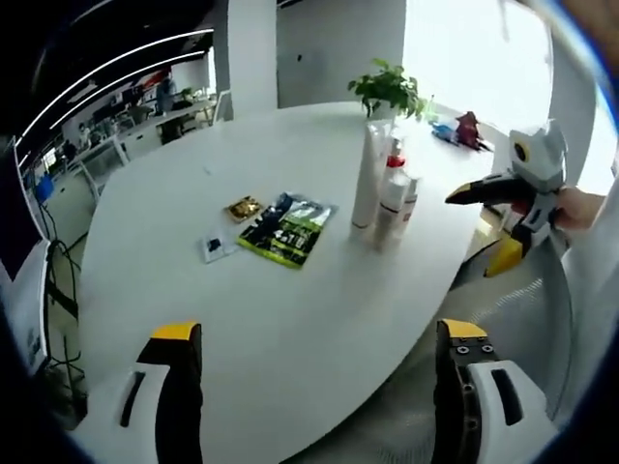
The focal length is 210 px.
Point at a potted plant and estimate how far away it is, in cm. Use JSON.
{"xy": [388, 94], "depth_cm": 76.7}
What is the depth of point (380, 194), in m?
0.264
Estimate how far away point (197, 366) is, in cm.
6.9
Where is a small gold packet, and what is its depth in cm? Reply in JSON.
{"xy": [248, 207], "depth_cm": 38.4}
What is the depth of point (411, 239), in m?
0.331
